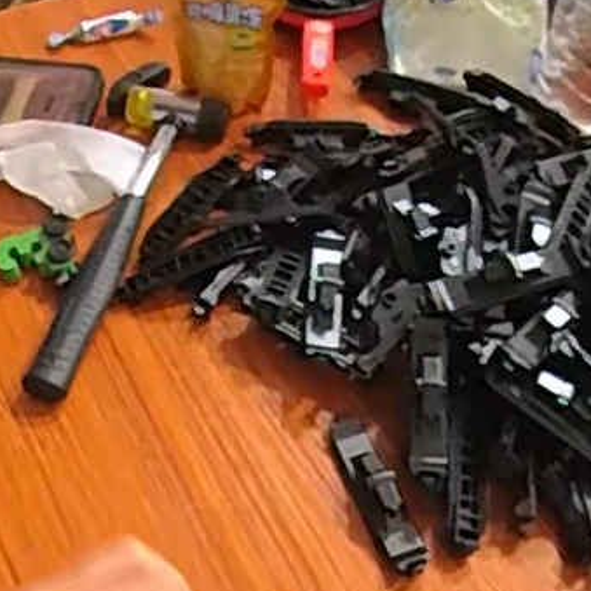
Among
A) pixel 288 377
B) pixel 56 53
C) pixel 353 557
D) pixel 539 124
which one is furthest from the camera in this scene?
pixel 56 53

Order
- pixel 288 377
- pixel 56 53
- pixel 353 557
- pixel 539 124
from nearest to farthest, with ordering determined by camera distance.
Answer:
pixel 353 557 < pixel 288 377 < pixel 539 124 < pixel 56 53

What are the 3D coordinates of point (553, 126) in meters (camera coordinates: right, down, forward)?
(0.155, -0.102, 0.594)

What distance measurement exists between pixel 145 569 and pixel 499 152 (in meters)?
0.30

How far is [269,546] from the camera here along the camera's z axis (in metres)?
0.44

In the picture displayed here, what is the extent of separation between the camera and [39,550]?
1.431 feet

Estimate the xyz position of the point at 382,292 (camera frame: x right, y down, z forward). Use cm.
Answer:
(4.3, -0.2, 49.6)

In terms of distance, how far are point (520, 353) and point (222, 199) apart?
0.611 ft

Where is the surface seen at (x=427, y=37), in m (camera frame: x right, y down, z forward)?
(0.086, -0.167, 0.633)

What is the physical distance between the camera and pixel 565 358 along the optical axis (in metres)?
0.45

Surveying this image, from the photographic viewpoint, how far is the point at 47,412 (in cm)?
48.0

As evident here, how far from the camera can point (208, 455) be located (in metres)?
0.47

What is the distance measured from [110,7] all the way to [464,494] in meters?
0.42

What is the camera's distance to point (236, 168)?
1.815ft

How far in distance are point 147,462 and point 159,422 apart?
2.2cm

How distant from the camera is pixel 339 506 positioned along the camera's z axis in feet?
1.50

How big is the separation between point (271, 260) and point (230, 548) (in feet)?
0.50

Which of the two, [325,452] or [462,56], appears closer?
[325,452]

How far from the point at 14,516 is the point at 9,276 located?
13.7 centimetres

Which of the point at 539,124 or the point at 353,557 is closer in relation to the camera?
the point at 353,557

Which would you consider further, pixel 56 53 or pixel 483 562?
pixel 56 53

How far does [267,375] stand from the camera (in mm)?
501

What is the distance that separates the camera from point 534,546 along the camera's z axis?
451 mm
